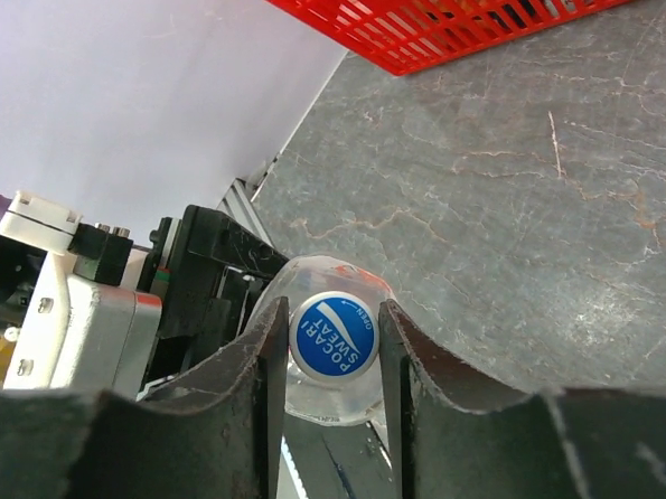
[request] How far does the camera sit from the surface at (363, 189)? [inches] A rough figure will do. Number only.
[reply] 21
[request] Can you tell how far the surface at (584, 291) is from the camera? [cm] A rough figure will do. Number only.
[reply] 33
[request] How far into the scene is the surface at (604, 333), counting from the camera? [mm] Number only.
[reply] 313
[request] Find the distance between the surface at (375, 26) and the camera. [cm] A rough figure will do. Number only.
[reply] 44
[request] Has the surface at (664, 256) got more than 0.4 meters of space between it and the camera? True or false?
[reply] false
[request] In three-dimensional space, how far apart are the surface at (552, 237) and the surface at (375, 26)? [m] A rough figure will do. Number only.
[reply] 0.27
